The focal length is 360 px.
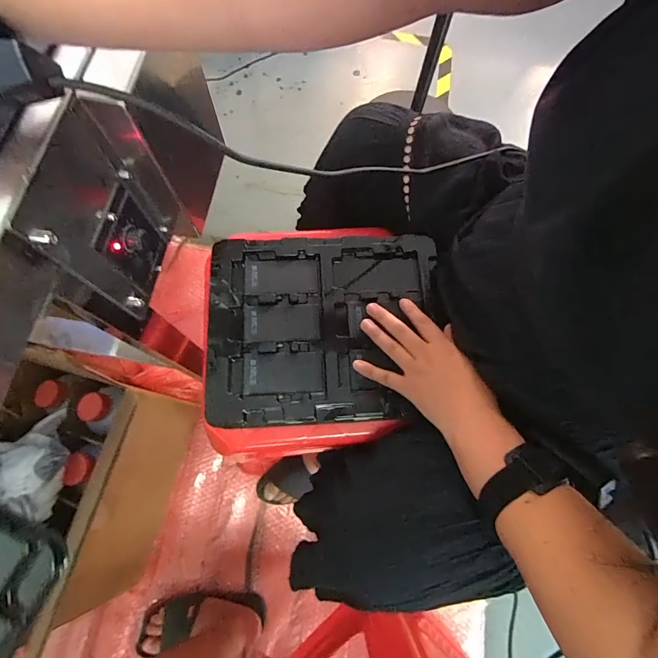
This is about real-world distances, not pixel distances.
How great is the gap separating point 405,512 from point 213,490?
66.1 centimetres

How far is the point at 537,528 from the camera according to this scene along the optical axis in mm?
237

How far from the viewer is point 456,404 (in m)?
0.338

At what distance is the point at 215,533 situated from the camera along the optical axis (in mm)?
819

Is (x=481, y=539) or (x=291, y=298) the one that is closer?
(x=481, y=539)

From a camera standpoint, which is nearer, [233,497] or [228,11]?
[228,11]

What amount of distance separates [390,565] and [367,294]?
271 millimetres

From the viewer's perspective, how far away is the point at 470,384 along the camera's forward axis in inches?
13.48

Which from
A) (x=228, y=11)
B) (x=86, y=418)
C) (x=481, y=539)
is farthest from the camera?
(x=86, y=418)

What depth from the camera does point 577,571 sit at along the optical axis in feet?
0.679

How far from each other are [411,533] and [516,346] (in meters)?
0.183

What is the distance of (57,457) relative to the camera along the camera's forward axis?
57.9 cm

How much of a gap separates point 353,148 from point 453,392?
0.336 m

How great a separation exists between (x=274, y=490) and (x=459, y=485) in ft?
1.550

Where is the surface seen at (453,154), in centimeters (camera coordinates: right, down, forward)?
(15.5, -21.8, 45.5)

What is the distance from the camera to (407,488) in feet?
1.111

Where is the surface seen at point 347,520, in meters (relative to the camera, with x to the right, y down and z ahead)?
(0.018, 0.190, 0.361)

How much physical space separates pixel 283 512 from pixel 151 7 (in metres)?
0.871

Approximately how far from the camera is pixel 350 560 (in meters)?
0.333

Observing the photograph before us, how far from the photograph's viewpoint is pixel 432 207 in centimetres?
44.0

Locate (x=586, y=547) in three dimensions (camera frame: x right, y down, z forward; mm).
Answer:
(153, 130, 216)

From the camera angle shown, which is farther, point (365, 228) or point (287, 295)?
point (365, 228)

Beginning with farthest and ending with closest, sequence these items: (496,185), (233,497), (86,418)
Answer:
(233,497)
(86,418)
(496,185)
